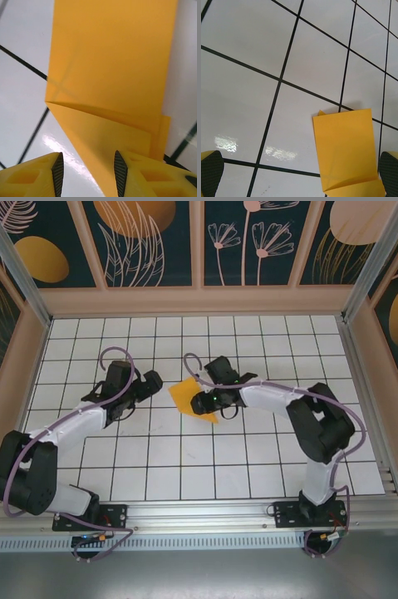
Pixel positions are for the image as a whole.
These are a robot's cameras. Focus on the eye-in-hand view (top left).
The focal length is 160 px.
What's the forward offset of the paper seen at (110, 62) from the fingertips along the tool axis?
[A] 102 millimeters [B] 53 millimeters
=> [B]
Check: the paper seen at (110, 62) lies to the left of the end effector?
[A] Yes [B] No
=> [B]
